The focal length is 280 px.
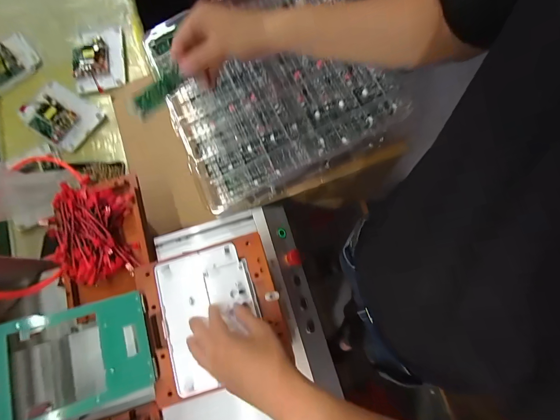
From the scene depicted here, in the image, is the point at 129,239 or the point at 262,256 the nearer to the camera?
the point at 262,256

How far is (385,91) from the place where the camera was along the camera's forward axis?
1.629 ft

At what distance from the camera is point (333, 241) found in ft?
3.568

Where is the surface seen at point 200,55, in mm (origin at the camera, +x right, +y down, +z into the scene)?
(-101, -198, 365)

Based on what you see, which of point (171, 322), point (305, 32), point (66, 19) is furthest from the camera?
point (66, 19)

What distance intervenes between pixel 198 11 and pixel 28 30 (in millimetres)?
849

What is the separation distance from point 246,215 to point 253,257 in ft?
0.337

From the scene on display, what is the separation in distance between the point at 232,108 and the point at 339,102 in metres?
0.195

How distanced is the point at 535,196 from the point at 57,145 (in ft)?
2.936

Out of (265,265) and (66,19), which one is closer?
(265,265)

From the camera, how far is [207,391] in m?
0.394

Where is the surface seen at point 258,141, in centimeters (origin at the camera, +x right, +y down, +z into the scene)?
(-3.8, -12.2, 51.0)

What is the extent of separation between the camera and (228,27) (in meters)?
0.355

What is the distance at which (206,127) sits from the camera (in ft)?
1.769

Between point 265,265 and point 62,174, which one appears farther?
point 62,174

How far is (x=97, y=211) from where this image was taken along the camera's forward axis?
0.482 meters

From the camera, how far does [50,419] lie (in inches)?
13.77

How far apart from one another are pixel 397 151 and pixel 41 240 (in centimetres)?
80.9

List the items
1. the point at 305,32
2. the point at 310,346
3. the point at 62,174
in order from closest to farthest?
the point at 305,32, the point at 310,346, the point at 62,174

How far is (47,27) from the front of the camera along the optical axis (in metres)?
0.837

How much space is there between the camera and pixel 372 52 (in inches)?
15.48

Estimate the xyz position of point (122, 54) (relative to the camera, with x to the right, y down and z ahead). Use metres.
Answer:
(-0.425, -0.419, 0.766)

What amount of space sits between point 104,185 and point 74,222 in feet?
0.265
